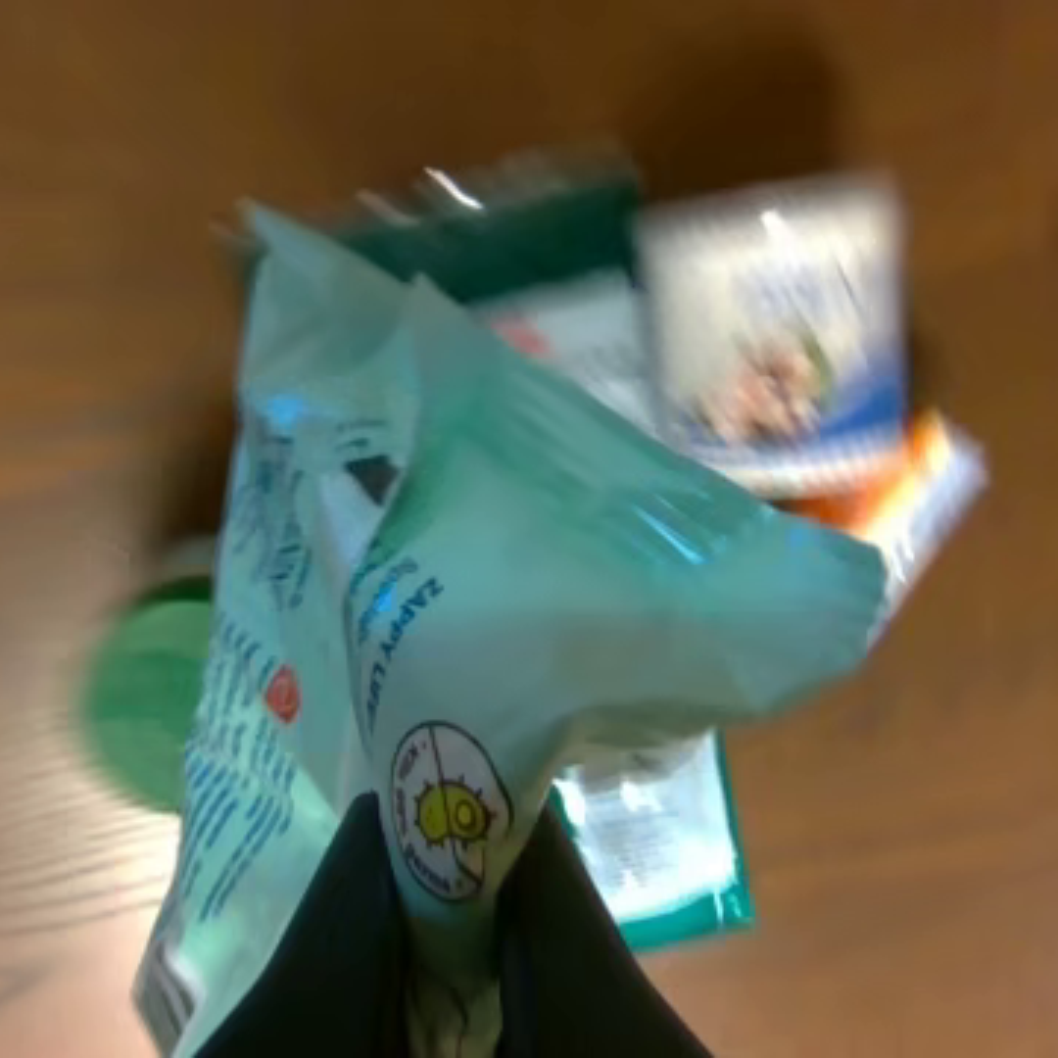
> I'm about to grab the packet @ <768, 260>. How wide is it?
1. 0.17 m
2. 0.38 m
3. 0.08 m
3
